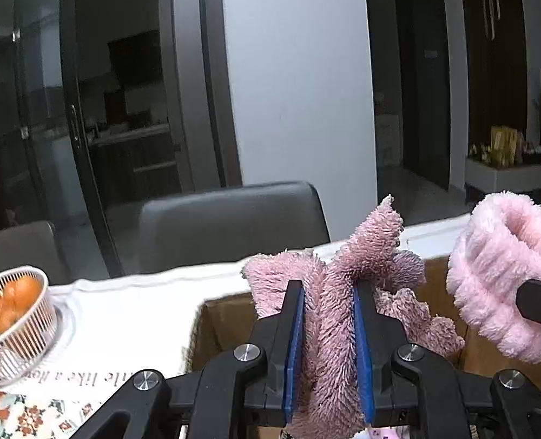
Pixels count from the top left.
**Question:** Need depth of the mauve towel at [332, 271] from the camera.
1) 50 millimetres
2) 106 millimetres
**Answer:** 2

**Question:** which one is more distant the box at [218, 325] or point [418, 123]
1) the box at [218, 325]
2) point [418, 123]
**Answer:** 2

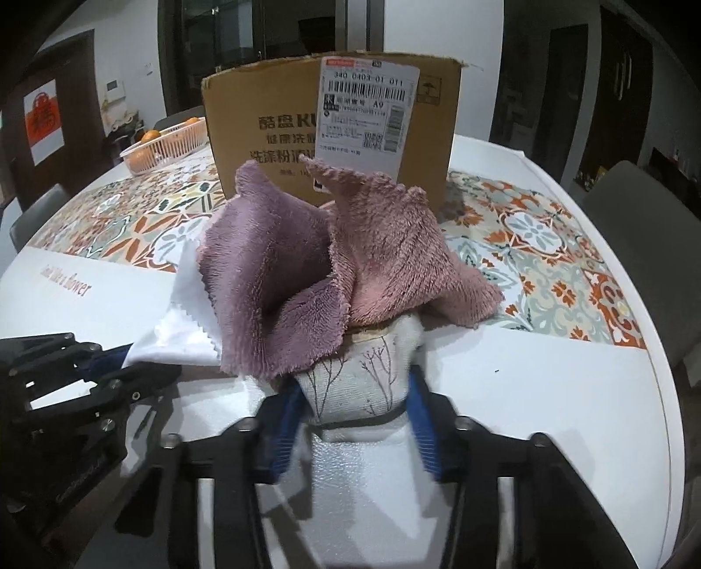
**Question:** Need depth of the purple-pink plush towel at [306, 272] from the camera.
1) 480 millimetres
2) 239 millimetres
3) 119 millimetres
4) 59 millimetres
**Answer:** 3

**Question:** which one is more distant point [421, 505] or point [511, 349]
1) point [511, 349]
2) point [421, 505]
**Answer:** 1

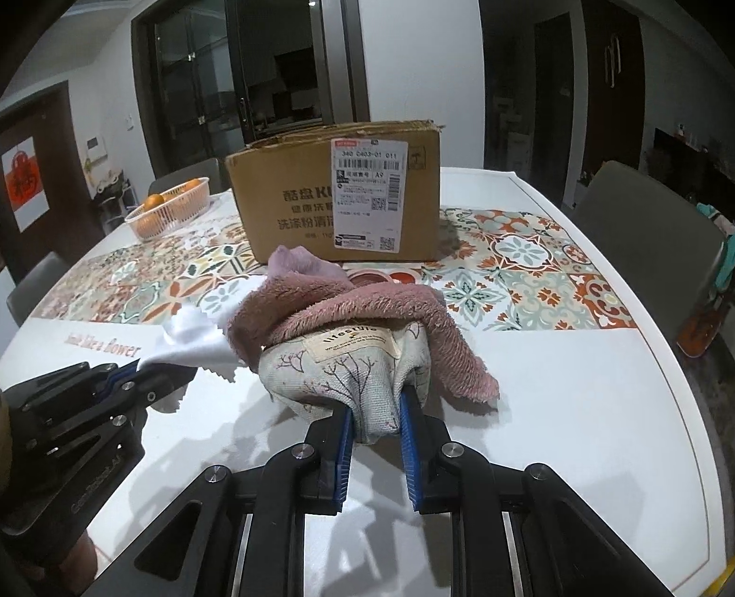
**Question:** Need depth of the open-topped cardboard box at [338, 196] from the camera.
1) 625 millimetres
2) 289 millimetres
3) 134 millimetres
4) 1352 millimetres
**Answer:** 2

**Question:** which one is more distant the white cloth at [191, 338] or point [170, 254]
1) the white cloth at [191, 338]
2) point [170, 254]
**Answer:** 2

